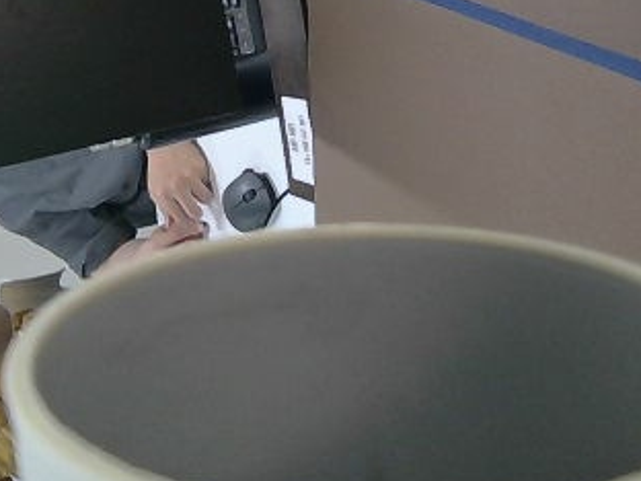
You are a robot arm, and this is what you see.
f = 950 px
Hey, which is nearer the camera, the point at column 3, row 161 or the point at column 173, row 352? the point at column 173, row 352
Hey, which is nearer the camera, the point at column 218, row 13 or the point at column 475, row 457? the point at column 475, row 457
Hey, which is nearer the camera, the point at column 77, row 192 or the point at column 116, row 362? the point at column 116, row 362
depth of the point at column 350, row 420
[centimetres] 15.0 cm
